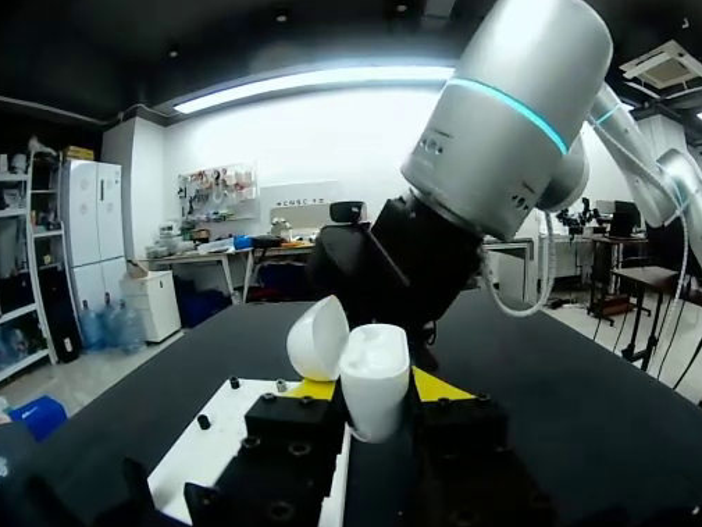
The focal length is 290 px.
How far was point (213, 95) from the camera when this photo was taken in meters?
2.539

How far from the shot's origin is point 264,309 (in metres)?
0.656

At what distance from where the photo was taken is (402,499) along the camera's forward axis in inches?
6.08

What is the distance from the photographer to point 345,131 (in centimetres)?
300.1

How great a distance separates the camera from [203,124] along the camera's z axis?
3121mm

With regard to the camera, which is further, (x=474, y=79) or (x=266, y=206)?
(x=266, y=206)

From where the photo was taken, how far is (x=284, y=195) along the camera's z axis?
3.104 meters

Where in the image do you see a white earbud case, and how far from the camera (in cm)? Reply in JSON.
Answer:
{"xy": [374, 381], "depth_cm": 9.8}

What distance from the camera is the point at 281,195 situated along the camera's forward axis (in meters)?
3.106

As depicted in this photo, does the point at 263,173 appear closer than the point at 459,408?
No

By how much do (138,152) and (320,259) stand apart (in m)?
3.906

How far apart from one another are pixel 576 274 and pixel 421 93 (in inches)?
114.36

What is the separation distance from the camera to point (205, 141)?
313.5 cm

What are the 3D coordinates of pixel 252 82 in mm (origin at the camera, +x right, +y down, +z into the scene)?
(-1055, -1824, 2468)

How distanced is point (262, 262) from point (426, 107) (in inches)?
95.39

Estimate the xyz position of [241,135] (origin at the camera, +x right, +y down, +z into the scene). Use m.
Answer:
(-1.338, -1.503, 3.093)

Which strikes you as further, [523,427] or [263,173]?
[263,173]

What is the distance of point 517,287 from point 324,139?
2.588 m

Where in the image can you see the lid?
[320, 339]
